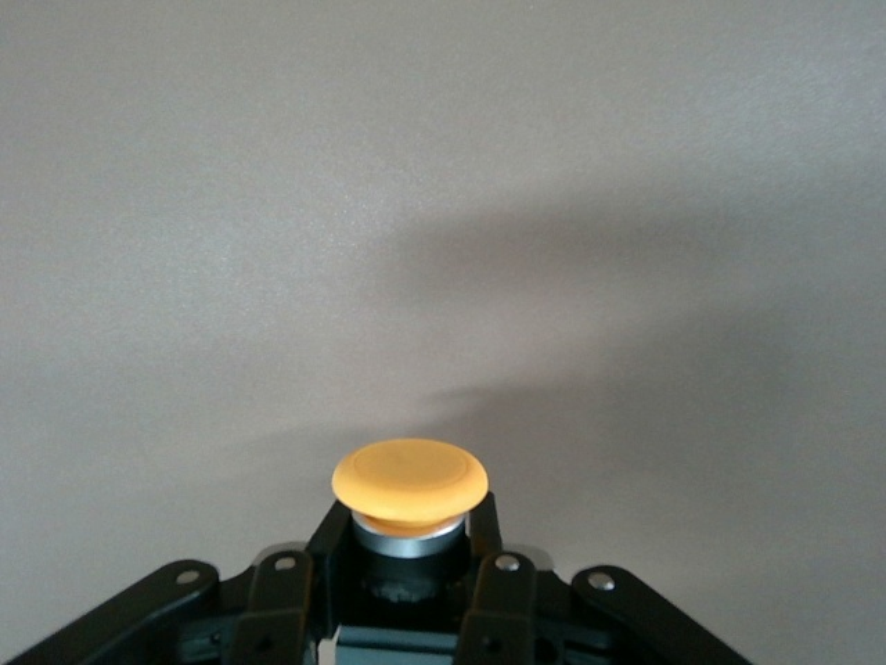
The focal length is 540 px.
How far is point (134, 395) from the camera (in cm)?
22.2
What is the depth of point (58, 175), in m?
0.21
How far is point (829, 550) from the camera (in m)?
0.22
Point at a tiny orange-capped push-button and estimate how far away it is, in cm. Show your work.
Position in the image: (407, 488)
Endpoints: (356, 520), (471, 455)
Size in pixels = √((471 − 356)² + (520 − 455)²) = 132 px
Real size ≈ 3.2 cm
Depth = focal length × real size ÷ size in pixels = 540 × 3.2 ÷ 132 = 13.1 cm
